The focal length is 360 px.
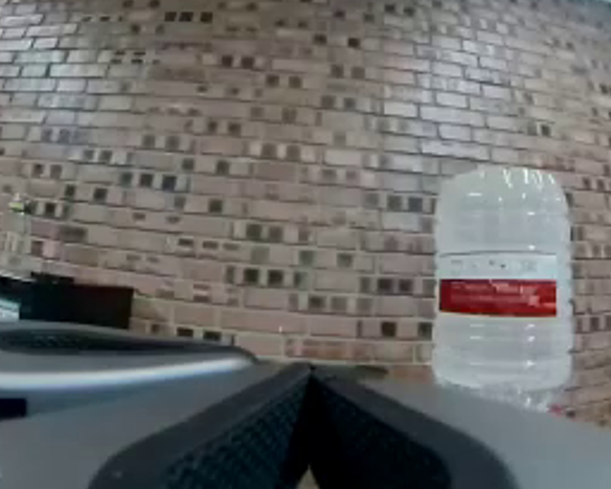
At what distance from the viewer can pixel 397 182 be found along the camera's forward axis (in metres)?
1.02

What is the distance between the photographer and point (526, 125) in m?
1.07

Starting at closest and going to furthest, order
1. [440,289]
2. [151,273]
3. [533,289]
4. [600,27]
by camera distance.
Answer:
[533,289] < [440,289] < [151,273] < [600,27]

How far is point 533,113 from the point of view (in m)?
1.07

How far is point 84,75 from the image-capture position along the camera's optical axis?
1009 millimetres

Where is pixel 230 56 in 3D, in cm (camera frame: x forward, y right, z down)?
(103.8, -24.6, -60.1)

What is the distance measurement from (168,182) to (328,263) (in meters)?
0.51

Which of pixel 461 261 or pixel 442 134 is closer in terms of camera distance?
pixel 461 261

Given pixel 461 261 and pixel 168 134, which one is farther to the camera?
pixel 168 134

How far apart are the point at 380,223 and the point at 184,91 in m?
0.72

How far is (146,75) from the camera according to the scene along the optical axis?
1.02 m

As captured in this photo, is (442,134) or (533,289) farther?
(442,134)

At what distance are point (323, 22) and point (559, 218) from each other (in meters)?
0.97

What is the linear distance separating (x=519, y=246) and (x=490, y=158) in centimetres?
65.4

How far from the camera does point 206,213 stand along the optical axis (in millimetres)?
982

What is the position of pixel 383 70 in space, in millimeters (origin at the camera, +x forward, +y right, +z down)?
(1059, 255, -560)

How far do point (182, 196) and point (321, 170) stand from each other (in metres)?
0.40

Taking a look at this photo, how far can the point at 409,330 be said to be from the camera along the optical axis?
97.5 cm

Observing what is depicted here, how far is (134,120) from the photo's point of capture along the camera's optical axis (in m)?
1.00

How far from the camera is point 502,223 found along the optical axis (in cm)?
52.5

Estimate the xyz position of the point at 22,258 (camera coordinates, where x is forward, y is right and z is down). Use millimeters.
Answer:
(939, -856, 72)

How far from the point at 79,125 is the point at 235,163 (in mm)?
535

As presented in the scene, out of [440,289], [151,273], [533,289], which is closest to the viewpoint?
[533,289]
